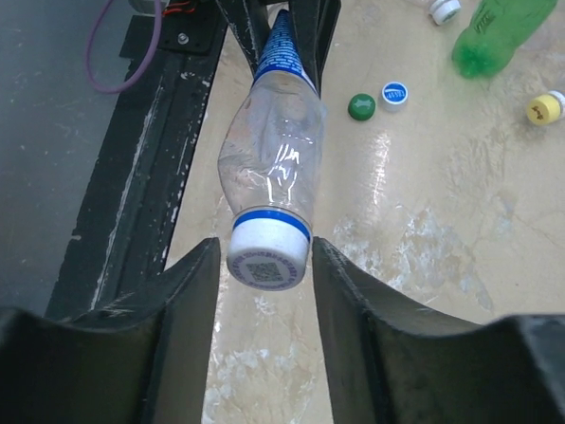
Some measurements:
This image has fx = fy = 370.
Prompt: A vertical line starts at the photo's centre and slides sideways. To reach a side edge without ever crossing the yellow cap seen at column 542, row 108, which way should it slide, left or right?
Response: Left.

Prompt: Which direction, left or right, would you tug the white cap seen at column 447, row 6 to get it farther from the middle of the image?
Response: Right.

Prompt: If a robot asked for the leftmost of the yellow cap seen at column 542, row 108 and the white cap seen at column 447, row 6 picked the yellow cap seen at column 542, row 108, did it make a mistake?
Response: Yes.

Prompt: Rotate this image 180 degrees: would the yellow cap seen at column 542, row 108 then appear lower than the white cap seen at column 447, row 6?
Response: No.

